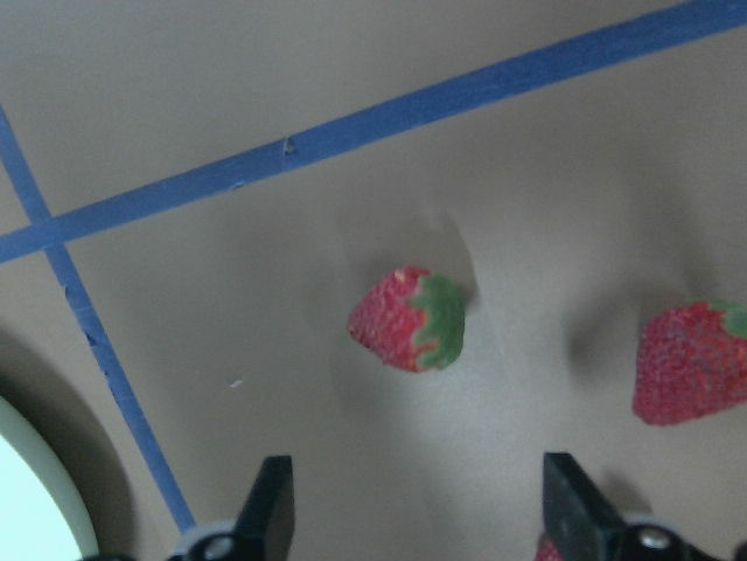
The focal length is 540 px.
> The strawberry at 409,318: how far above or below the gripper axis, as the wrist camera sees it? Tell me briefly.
Looks like 4.6cm up.
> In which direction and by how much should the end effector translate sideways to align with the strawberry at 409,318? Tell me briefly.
Around 0.2cm to the left.
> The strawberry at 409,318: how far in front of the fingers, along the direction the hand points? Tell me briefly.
About 1.0cm, forward only.
